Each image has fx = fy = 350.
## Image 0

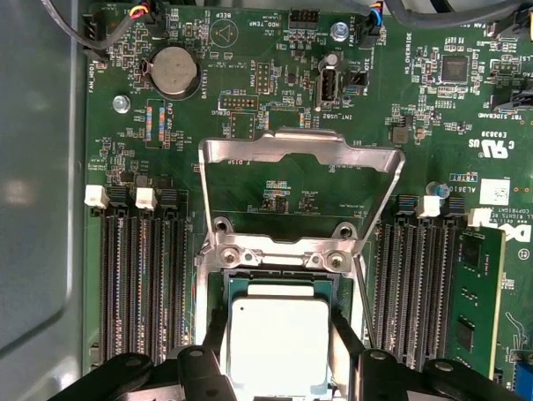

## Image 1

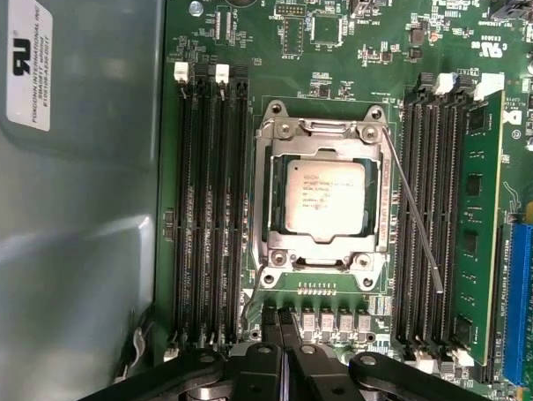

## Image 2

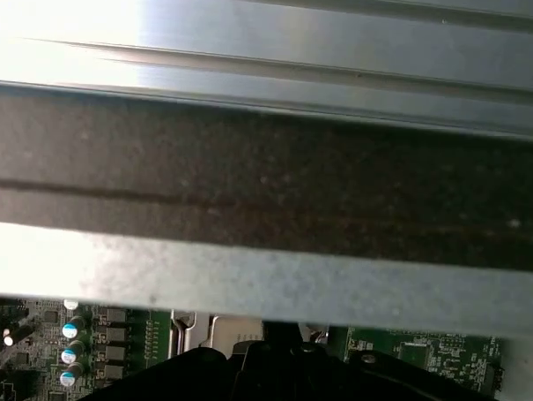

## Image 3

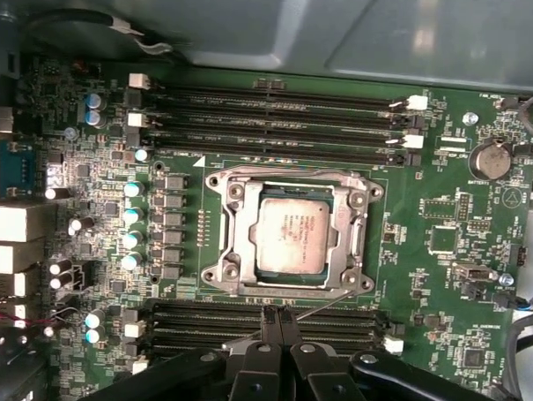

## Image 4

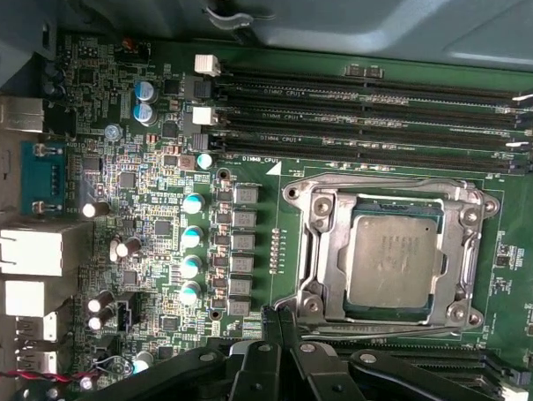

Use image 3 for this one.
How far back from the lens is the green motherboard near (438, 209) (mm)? 214
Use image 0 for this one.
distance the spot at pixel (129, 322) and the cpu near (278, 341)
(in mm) 69
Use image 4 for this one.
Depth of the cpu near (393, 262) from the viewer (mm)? 163
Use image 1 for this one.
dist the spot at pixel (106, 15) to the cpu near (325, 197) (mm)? 129
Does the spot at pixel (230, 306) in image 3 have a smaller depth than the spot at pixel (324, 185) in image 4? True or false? False
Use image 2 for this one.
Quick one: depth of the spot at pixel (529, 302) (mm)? 33
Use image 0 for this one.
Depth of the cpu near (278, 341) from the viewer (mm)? 149
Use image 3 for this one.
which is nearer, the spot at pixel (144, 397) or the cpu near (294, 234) spot at pixel (144, 397)
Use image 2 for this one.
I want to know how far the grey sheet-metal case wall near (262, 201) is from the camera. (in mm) 31
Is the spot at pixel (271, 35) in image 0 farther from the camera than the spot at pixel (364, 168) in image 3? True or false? False
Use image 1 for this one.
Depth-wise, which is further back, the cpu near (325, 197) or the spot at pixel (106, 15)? cpu near (325, 197)
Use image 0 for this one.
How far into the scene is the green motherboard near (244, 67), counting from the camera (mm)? 155
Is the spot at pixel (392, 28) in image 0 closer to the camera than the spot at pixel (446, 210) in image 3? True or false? True
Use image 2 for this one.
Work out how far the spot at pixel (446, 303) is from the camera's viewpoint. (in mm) 33
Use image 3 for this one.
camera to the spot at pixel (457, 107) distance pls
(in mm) 210
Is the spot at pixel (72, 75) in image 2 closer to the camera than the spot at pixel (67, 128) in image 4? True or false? False
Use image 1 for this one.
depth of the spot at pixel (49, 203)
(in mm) 94
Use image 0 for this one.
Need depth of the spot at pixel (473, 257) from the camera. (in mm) 142
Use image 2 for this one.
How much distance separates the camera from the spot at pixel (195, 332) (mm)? 183
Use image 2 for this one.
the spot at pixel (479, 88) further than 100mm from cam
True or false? True
